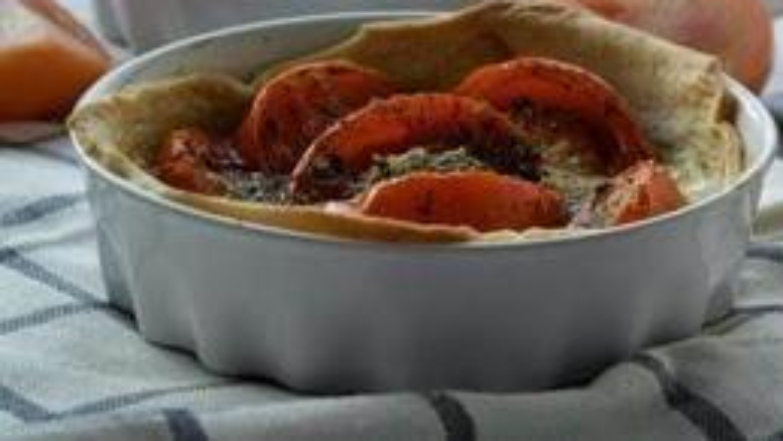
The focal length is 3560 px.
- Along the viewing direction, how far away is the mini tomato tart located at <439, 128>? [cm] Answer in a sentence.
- The depth of the mini tomato tart located at <439, 128> is 70.1 cm.
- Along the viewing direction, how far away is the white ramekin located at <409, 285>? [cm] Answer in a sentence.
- The depth of the white ramekin located at <409, 285> is 64.5 cm.
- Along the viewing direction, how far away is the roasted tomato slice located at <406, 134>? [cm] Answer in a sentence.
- The depth of the roasted tomato slice located at <406, 134> is 69.8 cm.
